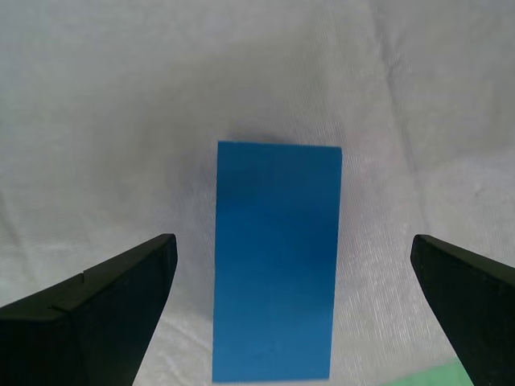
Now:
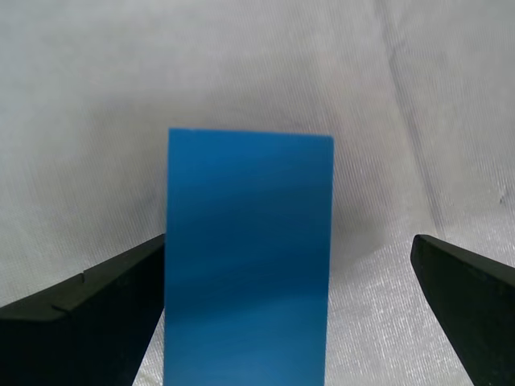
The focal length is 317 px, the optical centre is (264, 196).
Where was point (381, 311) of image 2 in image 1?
[375, 283]
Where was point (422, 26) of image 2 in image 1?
[414, 47]
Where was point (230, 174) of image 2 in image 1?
[265, 178]
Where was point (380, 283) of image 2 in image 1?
[375, 260]
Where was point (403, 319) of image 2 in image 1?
[393, 289]
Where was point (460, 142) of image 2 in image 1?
[444, 145]
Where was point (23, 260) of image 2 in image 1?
[87, 242]
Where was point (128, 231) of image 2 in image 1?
[171, 218]
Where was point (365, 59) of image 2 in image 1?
[367, 75]
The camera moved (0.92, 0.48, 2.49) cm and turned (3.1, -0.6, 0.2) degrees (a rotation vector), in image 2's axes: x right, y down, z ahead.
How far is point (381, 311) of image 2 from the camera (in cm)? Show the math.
Same point in image 1: (375, 283)
Lens distortion: small
Corrected for the turn = (375, 283) rotated by (-3.1, 0.6, -0.2) degrees = (381, 302)
Shift in y = 302 − 311 = -9 px, too small to triangulate
Depth ≈ 12.0 cm
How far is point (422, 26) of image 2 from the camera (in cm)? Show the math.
Same point in image 1: (414, 47)
Lens distortion: small
Corrected for the turn = (414, 47) rotated by (-3.1, 0.6, -0.2) degrees = (414, 66)
Shift in y = 66 − 26 = 40 px
Pixels from centre = 66 − 196 = -130 px
Depth = (focal length × move down − pixels from centre × move ahead) / shift = (317 × 0.48 − (-130) × 2.49) / 40 = (152.16 − (-323.7)) / 40 = 475.86 / 40 = 11.9 cm
